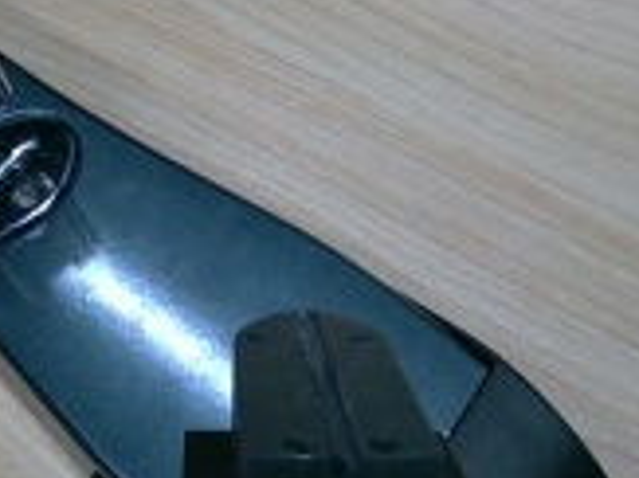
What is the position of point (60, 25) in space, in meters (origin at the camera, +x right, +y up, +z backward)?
(-0.057, 0.046, -0.185)

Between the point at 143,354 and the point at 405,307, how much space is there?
40mm

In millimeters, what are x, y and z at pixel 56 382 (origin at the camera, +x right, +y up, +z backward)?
(-40, -22, -126)

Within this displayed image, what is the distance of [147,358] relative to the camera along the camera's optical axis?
122 mm

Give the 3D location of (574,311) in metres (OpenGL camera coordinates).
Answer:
(0.039, -0.012, -0.137)

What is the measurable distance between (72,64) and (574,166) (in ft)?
0.332

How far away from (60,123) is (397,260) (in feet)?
0.205

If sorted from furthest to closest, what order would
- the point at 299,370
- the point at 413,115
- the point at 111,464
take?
the point at 413,115
the point at 111,464
the point at 299,370

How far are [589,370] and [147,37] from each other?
4.34 inches

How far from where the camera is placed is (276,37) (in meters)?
0.177

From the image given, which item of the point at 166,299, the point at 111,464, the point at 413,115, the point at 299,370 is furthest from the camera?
the point at 413,115

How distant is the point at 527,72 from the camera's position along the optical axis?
165 millimetres

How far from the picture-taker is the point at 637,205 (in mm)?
147

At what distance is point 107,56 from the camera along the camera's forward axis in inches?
7.05

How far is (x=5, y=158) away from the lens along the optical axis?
14.1cm

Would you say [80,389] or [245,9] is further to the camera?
[245,9]

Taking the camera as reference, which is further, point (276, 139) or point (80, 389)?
point (276, 139)

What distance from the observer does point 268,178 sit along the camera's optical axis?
0.157m

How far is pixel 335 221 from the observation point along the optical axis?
0.150m

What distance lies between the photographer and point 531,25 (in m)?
0.171
